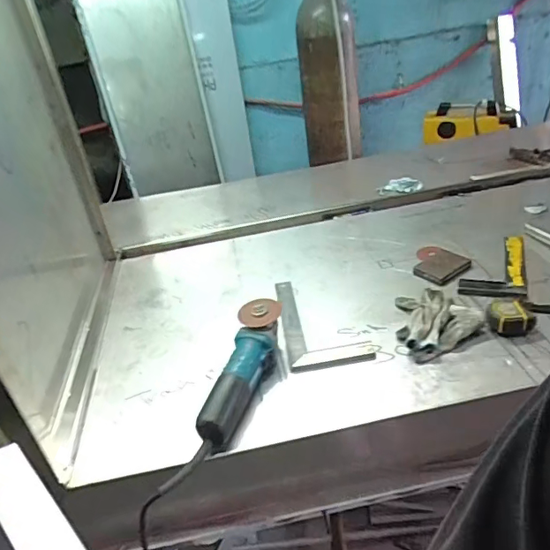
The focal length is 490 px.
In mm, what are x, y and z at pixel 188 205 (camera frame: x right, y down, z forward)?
(-277, -223, 1576)

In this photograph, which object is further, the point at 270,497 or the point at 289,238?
the point at 289,238

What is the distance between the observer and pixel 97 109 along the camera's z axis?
6.705 ft

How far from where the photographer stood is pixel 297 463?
0.801 meters

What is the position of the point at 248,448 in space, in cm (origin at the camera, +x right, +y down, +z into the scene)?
(-4.0, 26.1, 74.2)

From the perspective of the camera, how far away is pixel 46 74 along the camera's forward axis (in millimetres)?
1070

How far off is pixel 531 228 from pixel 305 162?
4.136 ft

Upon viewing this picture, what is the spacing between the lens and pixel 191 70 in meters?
1.970

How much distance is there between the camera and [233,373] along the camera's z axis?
78.9 cm

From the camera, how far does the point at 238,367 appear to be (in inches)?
31.22

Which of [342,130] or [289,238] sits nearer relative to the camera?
[289,238]

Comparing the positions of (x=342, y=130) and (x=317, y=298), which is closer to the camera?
(x=317, y=298)

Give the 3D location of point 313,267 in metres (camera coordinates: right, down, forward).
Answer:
(0.090, -0.018, 1.136)

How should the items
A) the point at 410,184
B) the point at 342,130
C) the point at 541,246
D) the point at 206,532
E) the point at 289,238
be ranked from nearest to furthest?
1. the point at 206,532
2. the point at 541,246
3. the point at 289,238
4. the point at 410,184
5. the point at 342,130

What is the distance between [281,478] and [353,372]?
21.1cm

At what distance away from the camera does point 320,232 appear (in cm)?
127.2

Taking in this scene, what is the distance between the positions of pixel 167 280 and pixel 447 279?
632mm

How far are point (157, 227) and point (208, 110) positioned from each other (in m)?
0.624

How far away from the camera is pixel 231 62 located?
6.396 feet

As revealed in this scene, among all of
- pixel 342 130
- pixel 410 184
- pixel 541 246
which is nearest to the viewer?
pixel 541 246

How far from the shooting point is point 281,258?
117.8 cm

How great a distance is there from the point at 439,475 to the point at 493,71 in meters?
1.838

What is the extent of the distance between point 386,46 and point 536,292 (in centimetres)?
132.1
